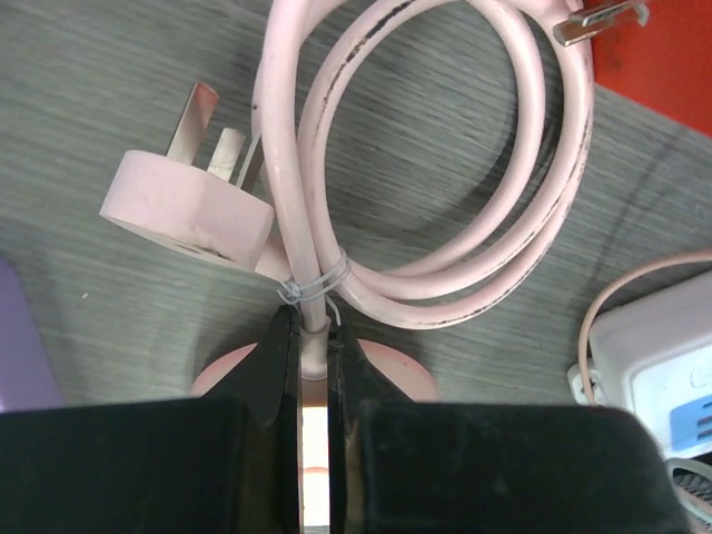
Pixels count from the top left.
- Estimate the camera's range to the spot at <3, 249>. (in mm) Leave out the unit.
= 146
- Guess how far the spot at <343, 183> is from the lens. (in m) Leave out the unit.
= 0.150
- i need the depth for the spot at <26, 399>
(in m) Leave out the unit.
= 0.158
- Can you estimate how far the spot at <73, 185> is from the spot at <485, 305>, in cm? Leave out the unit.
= 13.2
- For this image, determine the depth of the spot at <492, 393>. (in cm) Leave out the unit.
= 21.9
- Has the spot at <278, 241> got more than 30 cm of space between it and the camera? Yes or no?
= No.
